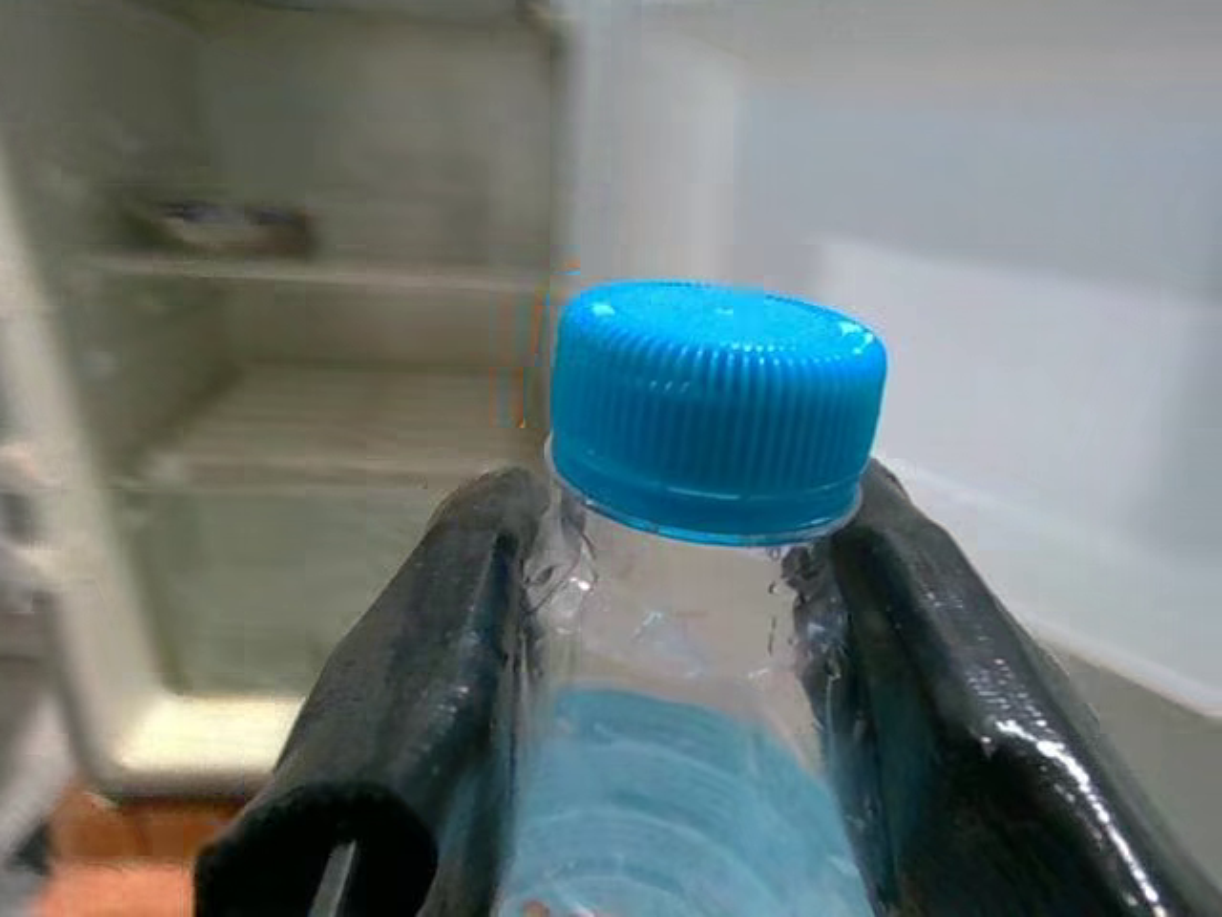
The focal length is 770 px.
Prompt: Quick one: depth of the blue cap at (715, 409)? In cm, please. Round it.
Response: ~6 cm

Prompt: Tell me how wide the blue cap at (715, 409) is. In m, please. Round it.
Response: ~0.03 m

